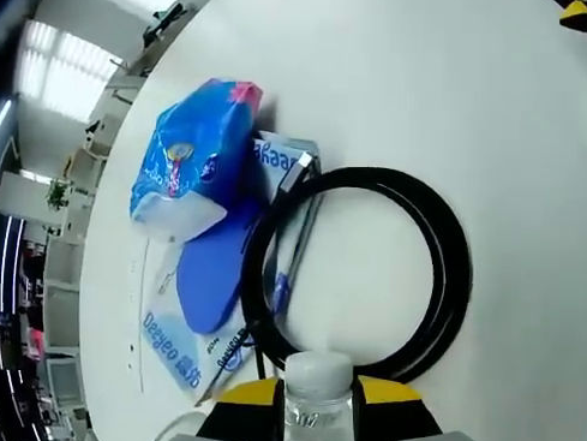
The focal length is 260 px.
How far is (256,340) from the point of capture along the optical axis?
0.143 metres

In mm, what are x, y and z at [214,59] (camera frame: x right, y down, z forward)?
(-151, -300, 384)

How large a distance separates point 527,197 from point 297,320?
0.519ft

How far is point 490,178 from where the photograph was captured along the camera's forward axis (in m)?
0.111

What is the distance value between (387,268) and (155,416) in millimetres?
338

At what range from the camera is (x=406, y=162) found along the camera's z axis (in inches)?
5.59

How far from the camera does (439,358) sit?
9.8 centimetres

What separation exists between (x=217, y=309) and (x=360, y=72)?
0.219 metres

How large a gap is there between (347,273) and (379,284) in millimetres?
20

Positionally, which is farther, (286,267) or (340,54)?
(340,54)

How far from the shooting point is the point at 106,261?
0.424m

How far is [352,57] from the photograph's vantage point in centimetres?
19.6

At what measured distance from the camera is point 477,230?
10.9 cm

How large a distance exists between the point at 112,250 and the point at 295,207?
1.439 ft

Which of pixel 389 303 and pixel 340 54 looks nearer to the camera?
pixel 389 303

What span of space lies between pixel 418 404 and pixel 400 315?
0.060 metres

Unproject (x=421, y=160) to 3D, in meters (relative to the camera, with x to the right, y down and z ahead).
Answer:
(0.075, -0.039, 0.137)

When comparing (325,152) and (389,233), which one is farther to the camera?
(325,152)

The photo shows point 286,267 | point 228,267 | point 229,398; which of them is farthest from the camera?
point 228,267

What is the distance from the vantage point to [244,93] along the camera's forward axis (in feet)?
0.657

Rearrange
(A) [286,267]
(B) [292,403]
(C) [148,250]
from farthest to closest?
(C) [148,250] > (A) [286,267] > (B) [292,403]

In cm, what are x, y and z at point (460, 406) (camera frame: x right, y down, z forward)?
(8.5, 9.3, 8.3)

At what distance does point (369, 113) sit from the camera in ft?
0.548
